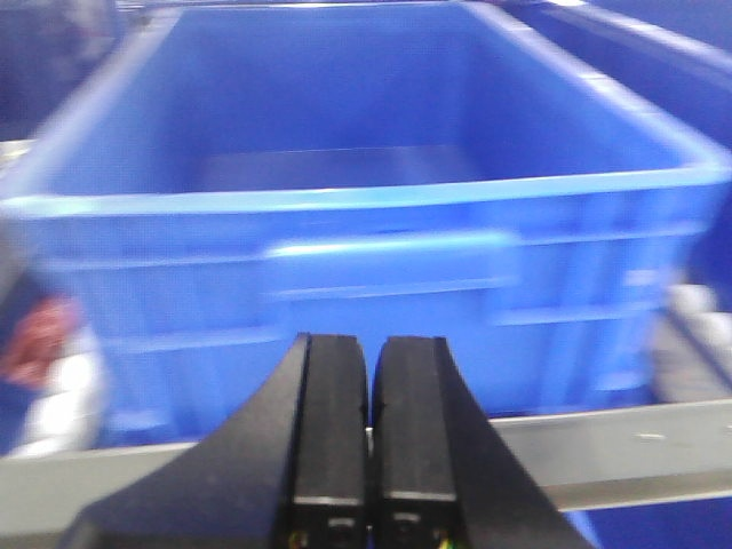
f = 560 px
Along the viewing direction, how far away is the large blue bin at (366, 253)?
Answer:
That's 23.9 cm.
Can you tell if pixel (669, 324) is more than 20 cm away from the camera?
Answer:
yep
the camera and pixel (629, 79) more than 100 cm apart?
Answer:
nope
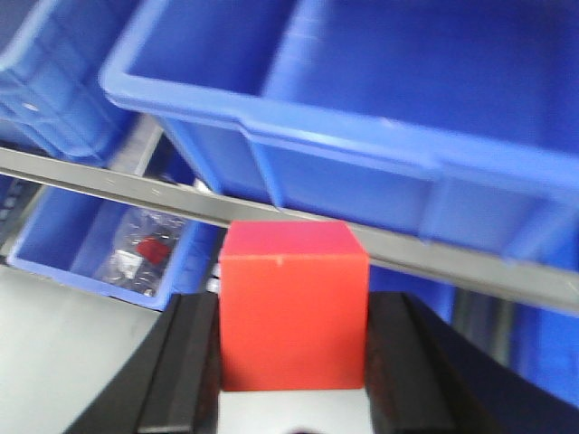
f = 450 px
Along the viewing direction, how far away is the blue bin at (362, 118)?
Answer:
That's 27.9 cm.
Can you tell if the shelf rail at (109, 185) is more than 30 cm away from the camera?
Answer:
yep
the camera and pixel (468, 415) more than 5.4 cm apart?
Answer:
yep
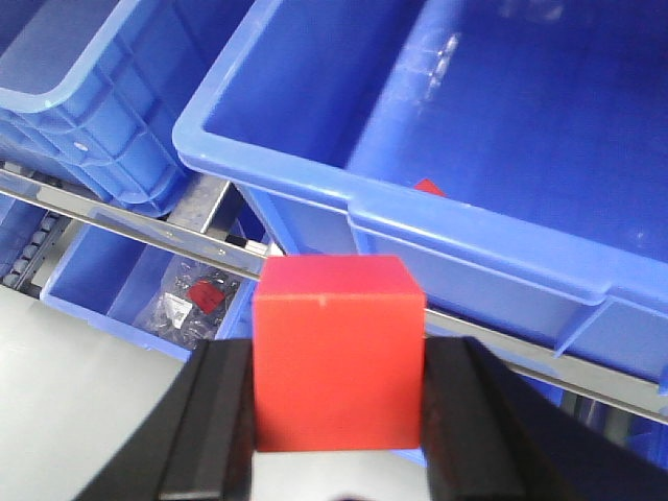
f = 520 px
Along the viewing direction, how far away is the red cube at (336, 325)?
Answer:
That's 10.0 cm.
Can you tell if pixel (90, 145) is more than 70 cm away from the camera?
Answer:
nope
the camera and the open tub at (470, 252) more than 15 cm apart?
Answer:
yep
